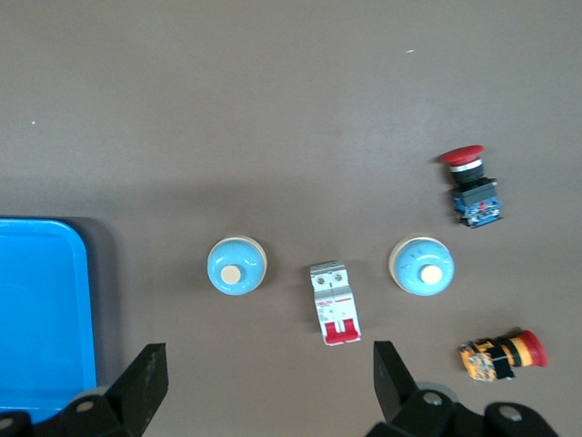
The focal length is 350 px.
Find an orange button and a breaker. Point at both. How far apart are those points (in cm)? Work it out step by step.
Orange button: pixel (502, 355), depth: about 37.1 cm
Breaker: pixel (335, 303), depth: about 33.0 cm
Gap in the image plane: about 19.5 cm
Depth gap = 37.1 - 33.0 = 4.1 cm
Straight-line distance = sqrt(gap in the image plane^2 + depth gap^2) = sqrt(19.5^2 + 4.1^2) = 19.9 cm
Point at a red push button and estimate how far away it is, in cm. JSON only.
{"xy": [472, 186], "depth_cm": 35.0}
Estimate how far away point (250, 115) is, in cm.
37.0
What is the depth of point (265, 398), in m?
0.418
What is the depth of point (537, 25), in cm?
34.6
